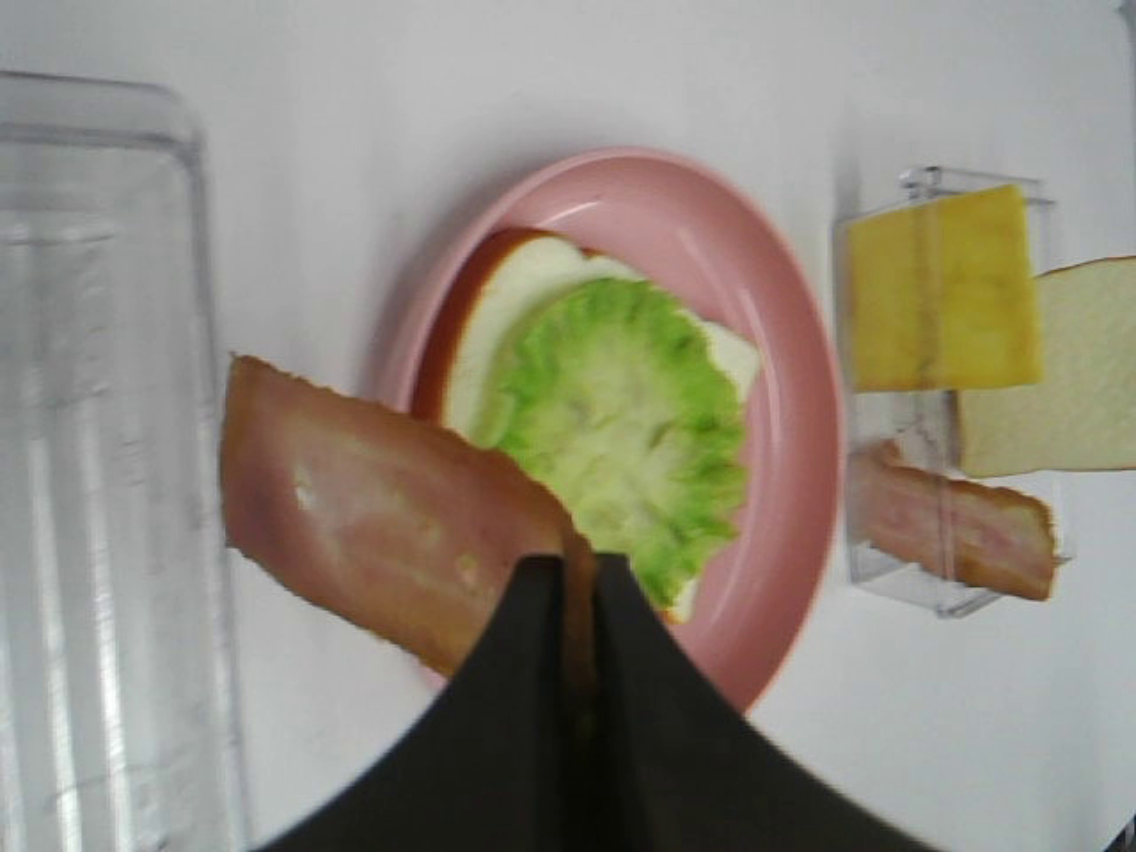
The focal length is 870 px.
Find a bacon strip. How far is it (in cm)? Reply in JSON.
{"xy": [1000, 545], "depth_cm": 35.8}
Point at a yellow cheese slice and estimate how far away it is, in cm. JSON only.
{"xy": [941, 283], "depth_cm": 37.4}
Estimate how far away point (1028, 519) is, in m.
0.348
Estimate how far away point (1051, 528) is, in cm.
34.0
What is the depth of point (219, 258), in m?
0.236
